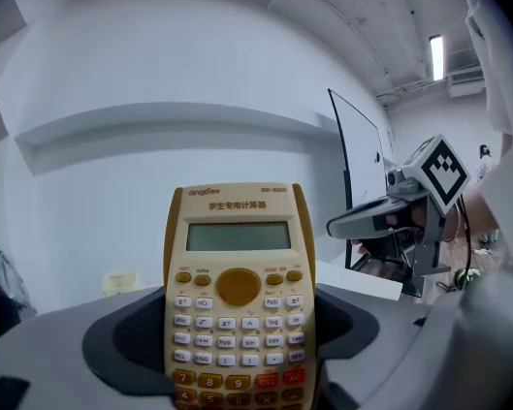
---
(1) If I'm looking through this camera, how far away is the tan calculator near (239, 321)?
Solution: 6 centimetres
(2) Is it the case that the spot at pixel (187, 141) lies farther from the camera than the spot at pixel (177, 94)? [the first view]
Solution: yes
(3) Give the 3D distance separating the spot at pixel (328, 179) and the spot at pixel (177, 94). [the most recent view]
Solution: 126 centimetres
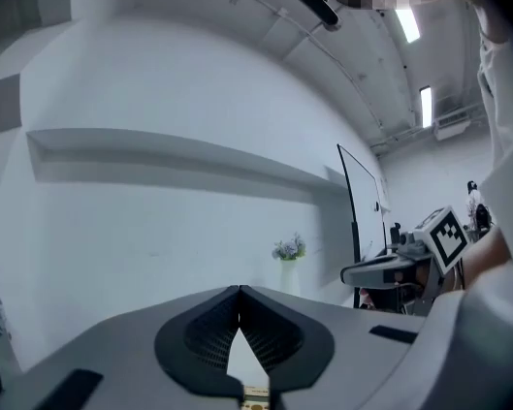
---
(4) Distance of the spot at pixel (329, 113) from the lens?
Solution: 173 centimetres
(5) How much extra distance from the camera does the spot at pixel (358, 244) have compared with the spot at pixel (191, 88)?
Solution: 28 centimetres
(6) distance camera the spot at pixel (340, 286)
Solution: 123 centimetres
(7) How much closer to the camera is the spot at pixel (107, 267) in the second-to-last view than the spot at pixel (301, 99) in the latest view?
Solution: 85 centimetres
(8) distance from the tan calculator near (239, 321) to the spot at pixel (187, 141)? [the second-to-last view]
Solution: 77 centimetres
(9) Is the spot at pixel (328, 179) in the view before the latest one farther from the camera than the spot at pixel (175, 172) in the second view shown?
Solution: yes
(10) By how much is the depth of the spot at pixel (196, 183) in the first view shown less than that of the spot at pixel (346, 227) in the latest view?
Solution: 84 centimetres
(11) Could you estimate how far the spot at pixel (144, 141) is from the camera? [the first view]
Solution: 53 centimetres
